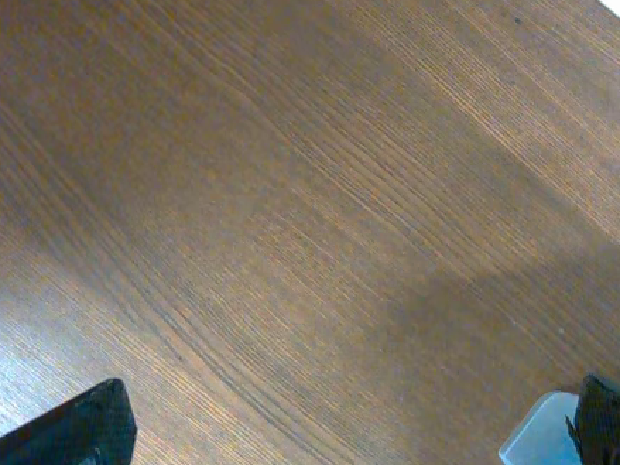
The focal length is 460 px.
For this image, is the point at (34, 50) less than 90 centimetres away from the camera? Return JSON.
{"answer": true}
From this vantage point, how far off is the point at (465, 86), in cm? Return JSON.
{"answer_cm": 34.9}
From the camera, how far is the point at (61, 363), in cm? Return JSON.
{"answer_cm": 34.0}
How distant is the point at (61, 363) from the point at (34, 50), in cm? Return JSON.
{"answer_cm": 23.1}
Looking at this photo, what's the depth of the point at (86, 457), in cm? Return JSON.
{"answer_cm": 8.3}
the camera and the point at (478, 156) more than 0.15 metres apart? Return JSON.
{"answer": true}
